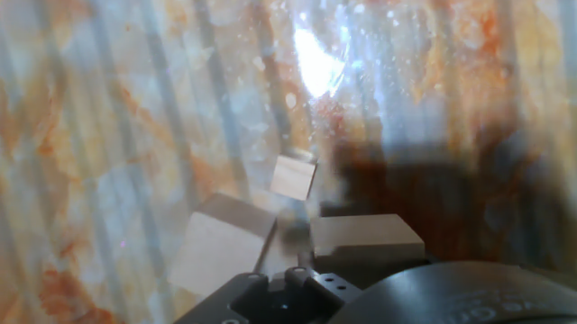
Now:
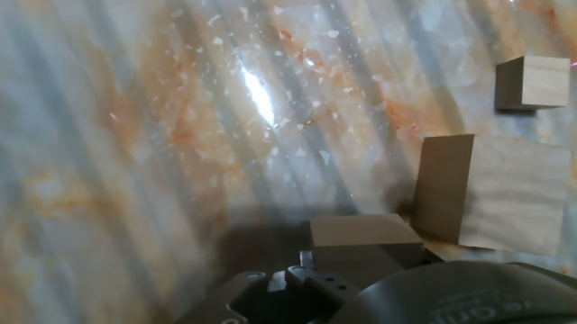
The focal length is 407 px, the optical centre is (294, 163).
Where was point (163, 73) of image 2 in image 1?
[38, 104]
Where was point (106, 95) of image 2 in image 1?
[2, 111]
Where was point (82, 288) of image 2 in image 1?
out of view
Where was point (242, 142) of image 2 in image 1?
[84, 164]
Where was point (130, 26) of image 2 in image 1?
[22, 67]
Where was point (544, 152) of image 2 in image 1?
[242, 235]
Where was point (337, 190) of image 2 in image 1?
[146, 213]
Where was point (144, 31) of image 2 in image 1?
[30, 72]
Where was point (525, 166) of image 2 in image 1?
[225, 241]
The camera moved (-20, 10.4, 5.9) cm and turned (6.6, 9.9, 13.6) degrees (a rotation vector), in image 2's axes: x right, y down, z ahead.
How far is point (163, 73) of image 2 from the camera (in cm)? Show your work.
Same point in image 1: (38, 104)
Lens distortion: small
Without the rotation = (38, 104) rotated by (-6.6, -9.9, -13.6) degrees = (-75, 225)
Parallax in x = -75 − 163 = -238 px
Pixels from centre = -75 − 294 = -369 px
Depth = (focal length × move right − pixels from centre × move ahead) / parallax = (407 × (-20) − (-369) × 5.9) / (-238) = (-8140 − (-2177.1)) / (-238) = -5962.9 / (-238) = 25.1 cm
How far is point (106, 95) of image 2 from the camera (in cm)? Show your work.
Same point in image 1: (2, 111)
Lens distortion: small
Without the rotation = (2, 111) rotated by (-6.6, -9.9, -13.6) degrees = (-120, 244)
Parallax in x = -120 − 106 = -226 px
Pixels from centre = -120 − 294 = -414 px
Depth = (focal length × move right − pixels from centre × move ahead) / parallax = (407 × (-20) − (-414) × 5.9) / (-226) = (-8140 − (-2442.6)) / (-226) = -5697.4 / (-226) = 25.2 cm
